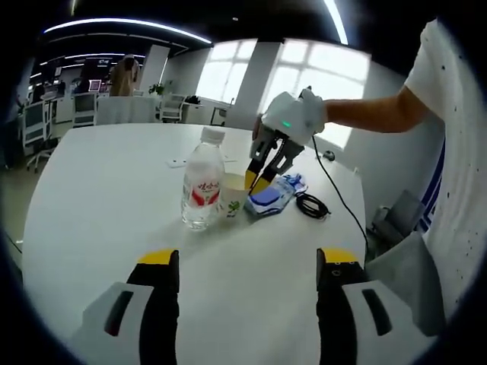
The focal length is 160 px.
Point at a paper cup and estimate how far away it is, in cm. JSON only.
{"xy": [233, 193], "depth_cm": 28.0}
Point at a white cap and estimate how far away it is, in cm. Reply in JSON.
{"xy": [214, 136], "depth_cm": 20.3}
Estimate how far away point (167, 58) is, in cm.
401.4
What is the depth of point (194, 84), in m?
4.040
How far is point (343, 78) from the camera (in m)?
1.837
